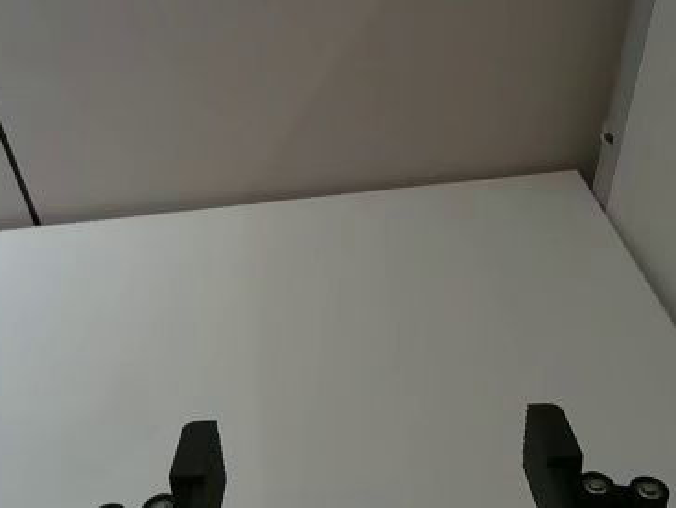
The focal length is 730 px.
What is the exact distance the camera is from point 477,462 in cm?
38.0

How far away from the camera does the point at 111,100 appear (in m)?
0.492

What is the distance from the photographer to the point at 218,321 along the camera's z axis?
0.466m

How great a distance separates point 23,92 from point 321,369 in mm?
270

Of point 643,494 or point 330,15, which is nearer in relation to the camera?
point 643,494

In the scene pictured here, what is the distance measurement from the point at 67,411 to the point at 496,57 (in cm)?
35.7

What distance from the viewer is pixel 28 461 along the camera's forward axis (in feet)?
1.297

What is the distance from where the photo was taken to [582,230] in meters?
0.512

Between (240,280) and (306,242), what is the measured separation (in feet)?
0.188

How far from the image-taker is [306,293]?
18.93 inches

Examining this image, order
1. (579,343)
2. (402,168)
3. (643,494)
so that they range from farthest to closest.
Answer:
(402,168), (579,343), (643,494)

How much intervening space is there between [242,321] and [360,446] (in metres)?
0.120

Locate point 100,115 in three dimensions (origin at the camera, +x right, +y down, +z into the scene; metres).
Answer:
(-0.163, -0.095, 0.498)

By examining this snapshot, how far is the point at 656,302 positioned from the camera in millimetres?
457

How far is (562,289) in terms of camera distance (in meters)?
0.472

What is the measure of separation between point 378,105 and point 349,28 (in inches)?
2.46

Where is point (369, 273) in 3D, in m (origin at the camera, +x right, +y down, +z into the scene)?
(0.021, 0.013, 0.492)

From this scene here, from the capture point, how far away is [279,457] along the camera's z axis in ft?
1.277

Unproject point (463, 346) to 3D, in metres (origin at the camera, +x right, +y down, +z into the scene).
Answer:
(0.076, 0.057, 0.440)

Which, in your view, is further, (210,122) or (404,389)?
(210,122)

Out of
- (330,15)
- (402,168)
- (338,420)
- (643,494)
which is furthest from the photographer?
(402,168)

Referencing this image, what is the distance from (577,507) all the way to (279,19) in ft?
1.274

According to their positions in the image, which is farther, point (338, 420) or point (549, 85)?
point (549, 85)
